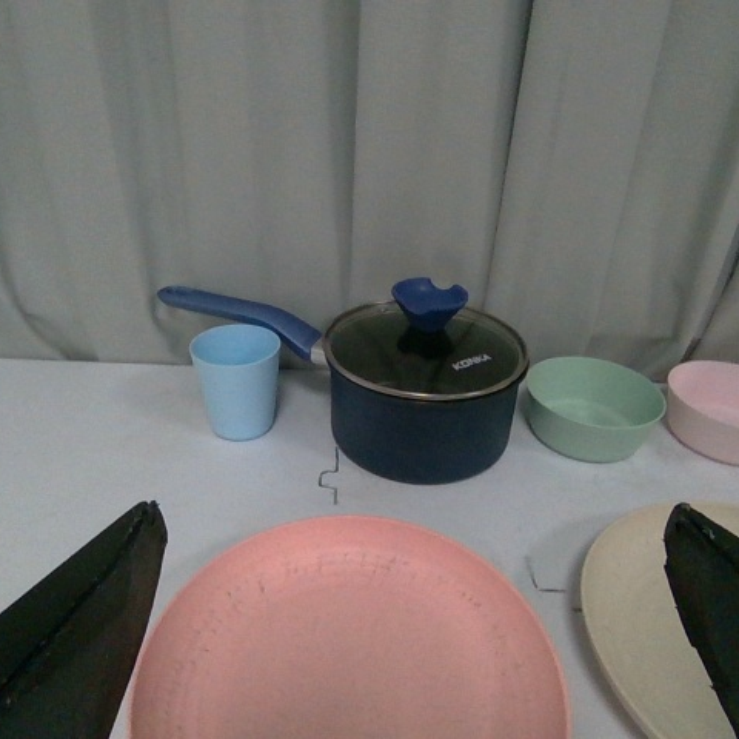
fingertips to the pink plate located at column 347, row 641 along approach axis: 6.6 in
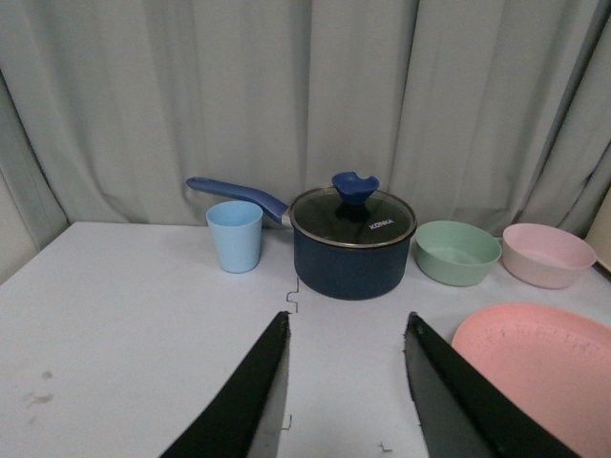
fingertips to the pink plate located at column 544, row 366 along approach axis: 7.8 in
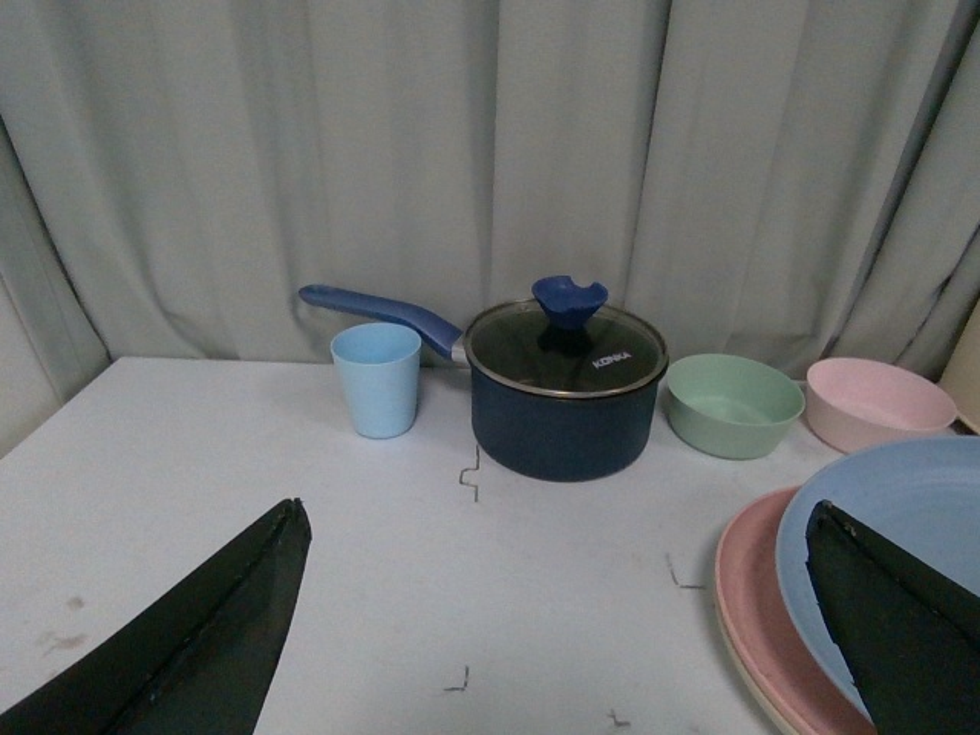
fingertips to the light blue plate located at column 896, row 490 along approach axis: 9.5 in
